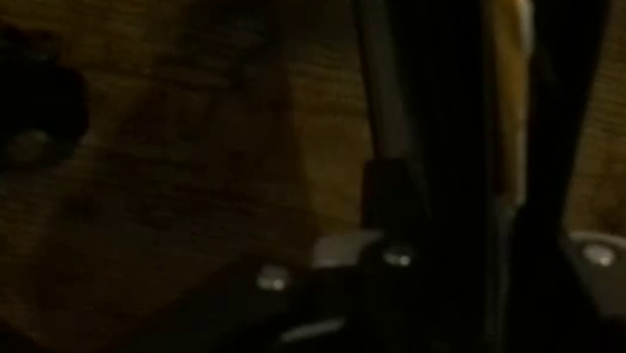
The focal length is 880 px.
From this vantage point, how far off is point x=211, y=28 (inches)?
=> About 9.8 in
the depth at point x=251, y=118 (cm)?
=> About 25.7 cm
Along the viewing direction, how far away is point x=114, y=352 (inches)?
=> About 4.1 in
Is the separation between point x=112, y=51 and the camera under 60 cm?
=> Yes
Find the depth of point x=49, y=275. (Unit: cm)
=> About 26.5 cm
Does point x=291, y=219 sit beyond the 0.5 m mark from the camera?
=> No
